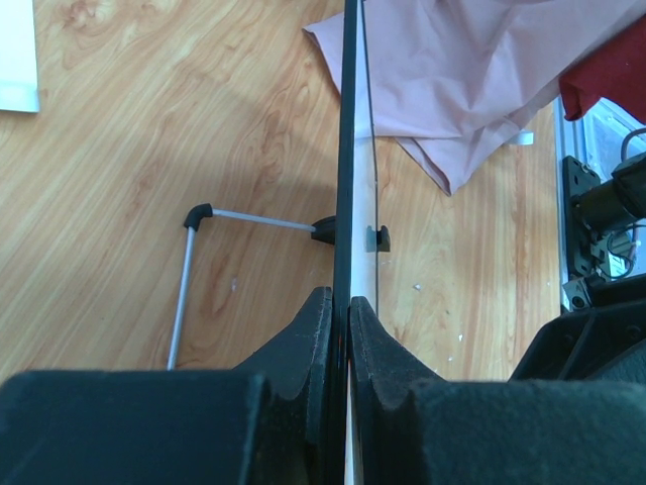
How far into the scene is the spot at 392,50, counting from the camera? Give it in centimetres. 48.7 centimetres
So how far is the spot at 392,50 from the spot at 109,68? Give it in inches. 11.5 inches
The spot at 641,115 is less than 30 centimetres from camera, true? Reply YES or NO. NO
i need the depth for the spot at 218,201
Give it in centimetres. 35.0 centimetres
